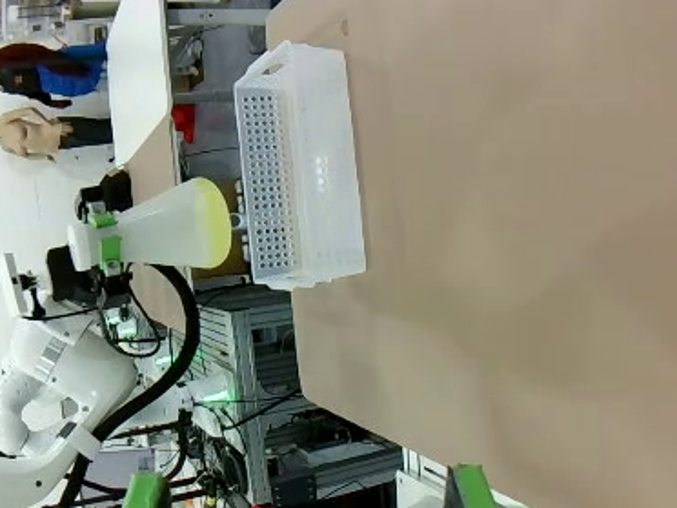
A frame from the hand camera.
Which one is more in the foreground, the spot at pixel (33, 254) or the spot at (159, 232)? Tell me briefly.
The spot at (159, 232) is in front.

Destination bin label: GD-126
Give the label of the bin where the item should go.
GD-126

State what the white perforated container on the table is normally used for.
Holding and storing items

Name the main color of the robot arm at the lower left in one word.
White

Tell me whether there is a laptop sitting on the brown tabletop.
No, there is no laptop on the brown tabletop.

